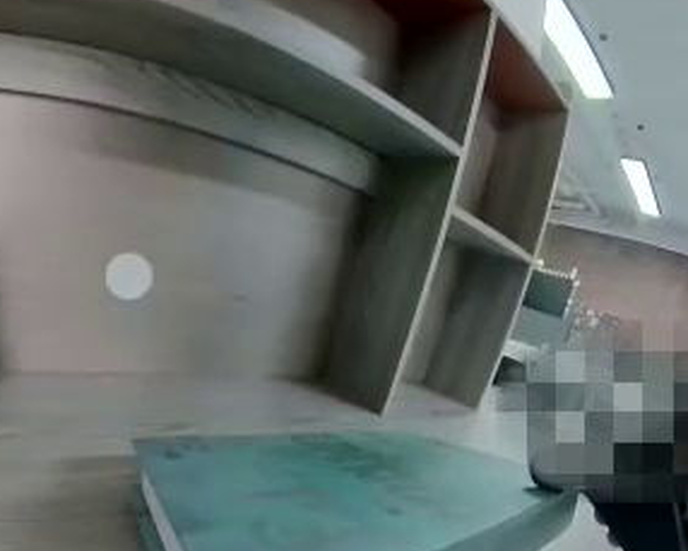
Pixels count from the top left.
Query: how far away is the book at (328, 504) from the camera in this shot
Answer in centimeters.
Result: about 10.6 cm
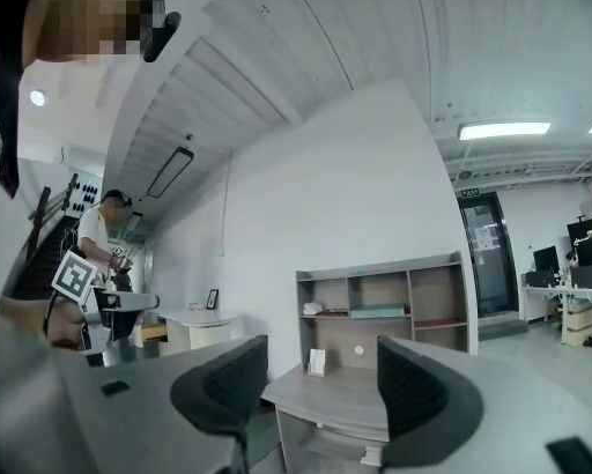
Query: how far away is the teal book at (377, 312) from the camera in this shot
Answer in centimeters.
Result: about 68.0 cm
